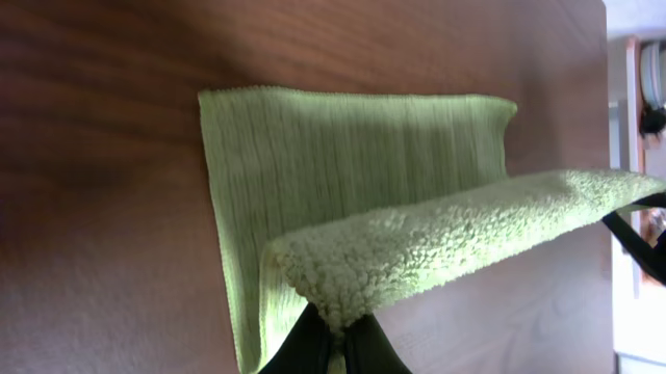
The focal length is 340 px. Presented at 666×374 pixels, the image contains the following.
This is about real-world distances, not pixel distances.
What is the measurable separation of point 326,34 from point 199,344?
17.5 centimetres

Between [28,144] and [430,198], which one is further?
[430,198]

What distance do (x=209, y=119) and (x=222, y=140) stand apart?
0.035ft

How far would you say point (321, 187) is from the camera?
7.63 inches

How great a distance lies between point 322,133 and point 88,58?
4.35 inches

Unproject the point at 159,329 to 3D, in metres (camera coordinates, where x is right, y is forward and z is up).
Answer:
(-0.072, 0.137, -0.058)

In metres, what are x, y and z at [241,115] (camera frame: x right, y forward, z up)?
(-0.045, 0.161, 0.034)

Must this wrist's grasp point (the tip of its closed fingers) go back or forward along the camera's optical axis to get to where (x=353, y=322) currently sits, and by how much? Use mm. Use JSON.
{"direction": "back", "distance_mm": 22}

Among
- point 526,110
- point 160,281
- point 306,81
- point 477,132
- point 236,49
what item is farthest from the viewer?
point 526,110

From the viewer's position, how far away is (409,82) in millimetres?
250

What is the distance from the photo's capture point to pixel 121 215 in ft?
0.42

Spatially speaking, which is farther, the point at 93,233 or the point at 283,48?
the point at 283,48

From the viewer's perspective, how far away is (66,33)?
0.12 m

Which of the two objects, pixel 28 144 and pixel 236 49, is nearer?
pixel 28 144

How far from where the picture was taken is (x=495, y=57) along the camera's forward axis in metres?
0.35

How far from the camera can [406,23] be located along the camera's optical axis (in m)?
0.25

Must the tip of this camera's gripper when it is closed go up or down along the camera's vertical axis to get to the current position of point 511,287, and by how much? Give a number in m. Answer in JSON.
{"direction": "down", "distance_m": 0.077}

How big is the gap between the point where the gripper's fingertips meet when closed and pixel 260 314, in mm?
83

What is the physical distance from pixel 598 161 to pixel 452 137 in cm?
56.7

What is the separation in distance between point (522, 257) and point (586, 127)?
0.36m

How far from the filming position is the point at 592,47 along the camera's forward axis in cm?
63.7

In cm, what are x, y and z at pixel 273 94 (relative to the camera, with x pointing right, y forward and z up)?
(-3.2, 17.3, 4.8)

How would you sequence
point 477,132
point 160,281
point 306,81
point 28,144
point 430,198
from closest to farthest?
point 28,144 < point 160,281 < point 306,81 < point 430,198 < point 477,132

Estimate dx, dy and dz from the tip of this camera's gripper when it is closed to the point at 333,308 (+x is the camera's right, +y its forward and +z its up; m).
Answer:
(0.001, -0.014, 0.005)

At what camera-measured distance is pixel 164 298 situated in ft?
0.45

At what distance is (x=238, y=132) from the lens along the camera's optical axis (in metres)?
0.16

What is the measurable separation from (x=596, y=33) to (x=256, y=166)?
806 mm
